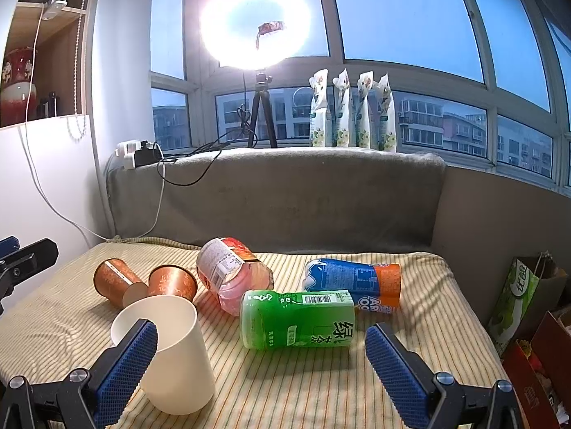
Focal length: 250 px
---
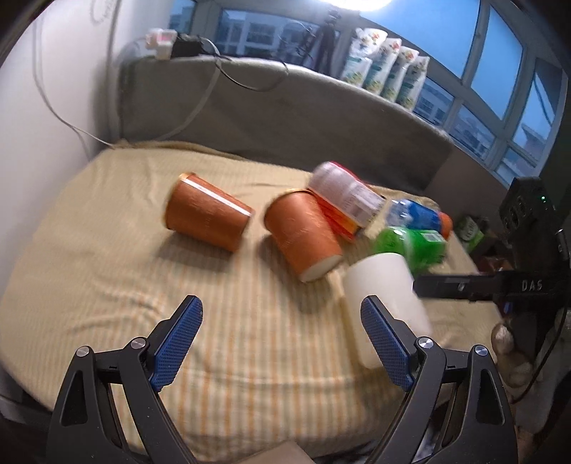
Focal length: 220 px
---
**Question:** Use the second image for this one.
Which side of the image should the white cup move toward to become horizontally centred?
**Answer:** Left

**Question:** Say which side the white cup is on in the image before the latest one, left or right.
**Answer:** Left

